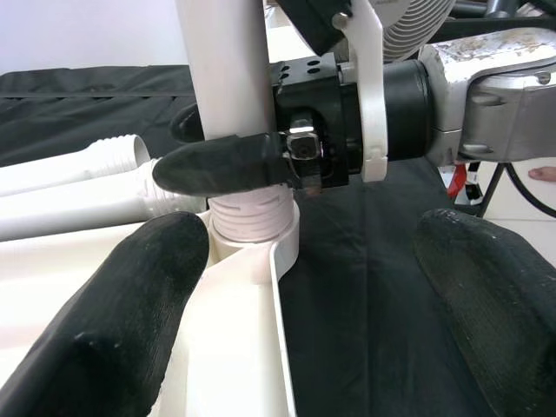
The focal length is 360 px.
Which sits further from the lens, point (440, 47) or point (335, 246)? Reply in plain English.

Seen from the camera, of point (335, 246) and point (440, 47) the further one is point (335, 246).

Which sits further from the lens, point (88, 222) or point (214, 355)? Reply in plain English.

Seen from the camera, of point (214, 355) and point (88, 222) the further one is point (88, 222).

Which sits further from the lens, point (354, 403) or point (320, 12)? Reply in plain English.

Seen from the camera, of point (320, 12) and point (354, 403) the further one is point (354, 403).

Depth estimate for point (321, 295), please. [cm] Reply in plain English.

The z-distance from the camera to point (321, 295) is 20.9 cm.

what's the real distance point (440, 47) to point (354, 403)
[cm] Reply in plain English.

Measured in 3D, the distance from point (440, 47) to point (354, 403) is 16.9 cm.

